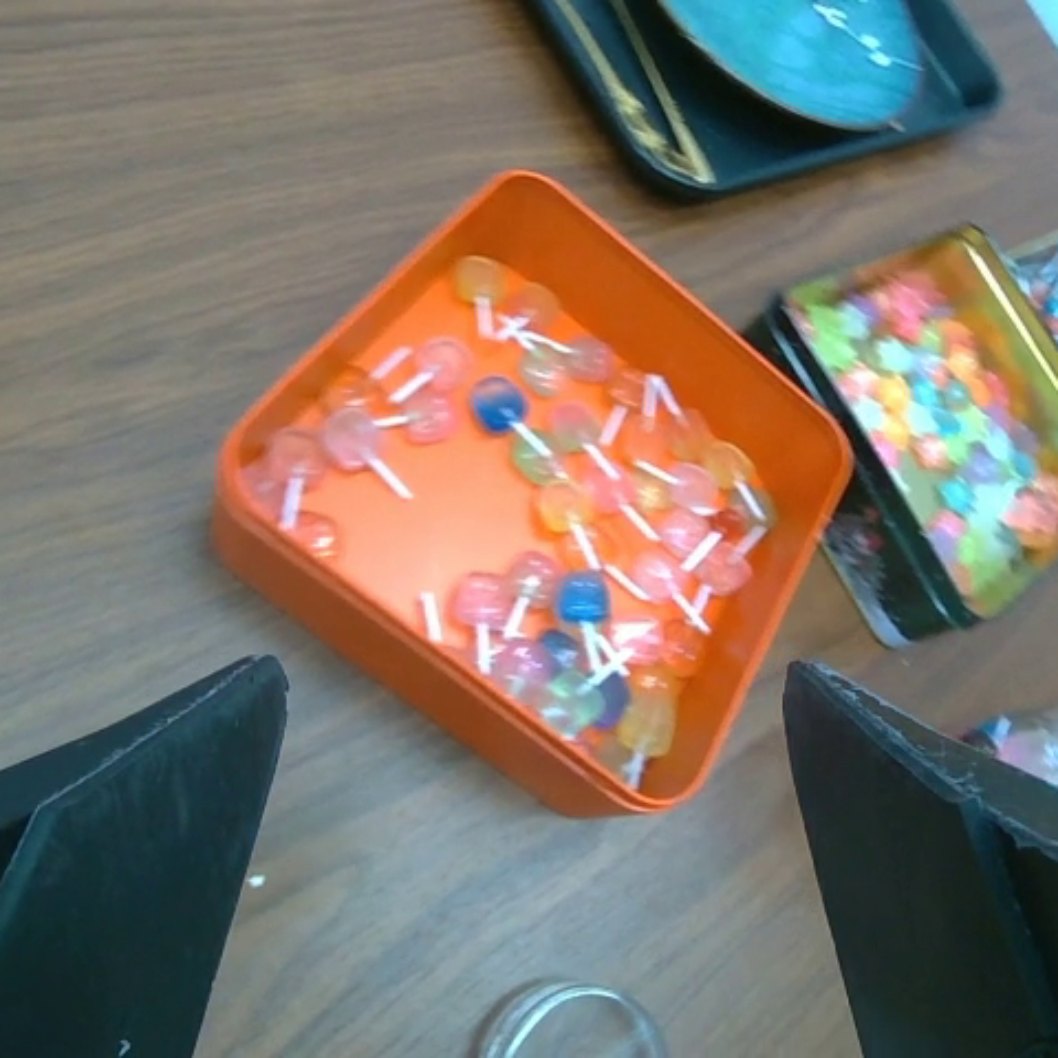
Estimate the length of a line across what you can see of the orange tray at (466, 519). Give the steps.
True size ≈ 19.3 cm
Edges: (401, 694), (695, 300)
Apparent size = √((695 − 401)² + (694 − 300)²) = 492 px
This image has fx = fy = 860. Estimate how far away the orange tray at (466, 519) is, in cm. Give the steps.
Distance from the camera = focal length × true size ÷ apparent size = 860 × 19.3 ÷ 492 = 33.7 cm
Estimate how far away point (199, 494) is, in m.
0.298
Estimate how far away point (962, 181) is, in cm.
56.7
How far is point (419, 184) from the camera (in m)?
0.382
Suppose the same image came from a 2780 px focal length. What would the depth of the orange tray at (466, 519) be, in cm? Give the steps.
Distance from the camera = focal length × true size ÷ apparent size = 2780 × 19.3 ÷ 492 = 109.1 cm
